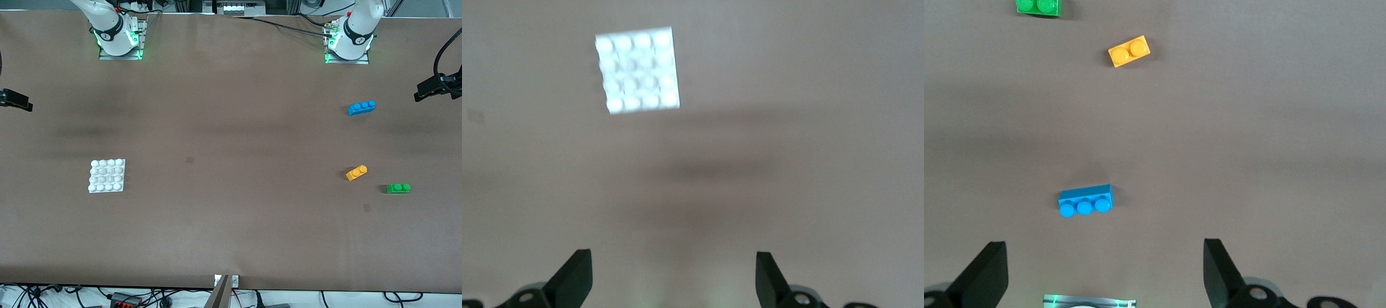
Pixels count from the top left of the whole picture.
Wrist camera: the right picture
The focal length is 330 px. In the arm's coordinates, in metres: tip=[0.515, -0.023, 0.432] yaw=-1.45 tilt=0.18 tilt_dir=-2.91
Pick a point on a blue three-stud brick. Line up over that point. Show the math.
Blue three-stud brick: at (1084, 202)
Spot straight below the gripper: (1116, 90)
Gap right in the picture ≈ -0.062 m
Gap up in the picture ≈ -0.189 m
Picture right, in the arm's axes = (cos(yaw), sin(yaw)) = (cos(-1.45), sin(-1.45)) = (0.121, -0.993)
Picture up, in the arm's axes = (-sin(yaw), cos(yaw)) = (0.993, 0.121)
Move = gap right × picture right + gap up × picture up = -0.062 × (0.121, -0.993) + (-0.189) × (0.993, 0.121) = (-0.195, 0.039) m
Goal = tip + move = (0.515, -0.023) + (-0.195, 0.039) = (0.320, 0.016) m
Length of the move = √((-0.195)² + 0.039²) = 0.199 m
Already lined up (within 0.02 m)? 0.199 ≥ 0.02, so no
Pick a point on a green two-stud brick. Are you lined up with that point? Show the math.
Green two-stud brick: at (1038, 1)
Spot straight below the gripper: (1116, 90)
Gap right in the picture ≈ -0.113 m
Gap up in the picture ≈ 0.149 m
Picture right, in the arm's axes = (cos(yaw), sin(yaw)) = (cos(-1.45), sin(-1.45)) = (0.121, -0.993)
Picture up, in the arm's axes = (-sin(yaw), cos(yaw)) = (0.993, 0.121)
Move = gap right × picture right + gap up × picture up = -0.113 × (0.121, -0.993) + 0.149 × (0.993, 0.121) = (0.134, 0.130) m
Goal = tip + move = (0.515, -0.023) + (0.134, 0.130) = (0.649, 0.107) m
Length of the move = √(0.134² + 0.130²) = 0.187 m
Lined up (within 0.02 m)? 0.187 ≥ 0.02, so no
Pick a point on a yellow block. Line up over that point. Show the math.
Yellow block: at (1130, 51)
Spot straight below the gripper: (1116, 90)
Gap right in the picture ≈ 0.024 m
Gap up in the picture ≈ 0.073 m
Picture right, in the arm's axes = (cos(yaw), sin(yaw)) = (cos(-1.45), sin(-1.45)) = (0.121, -0.993)
Picture up, in the arm's axes = (-sin(yaw), cos(yaw)) = (0.993, 0.121)
Move = gap right × picture right + gap up × picture up = 0.024 × (0.121, -0.993) + 0.073 × (0.993, 0.121) = (0.075, -0.015) m
Goal = tip + move = (0.515, -0.023) + (0.075, -0.015) = (0.590, -0.038) m
Length of the move = √(0.075² + (-0.015)²) = 0.076 m
Already lined up (within 0.02 m)? 0.076 ≥ 0.02, so no
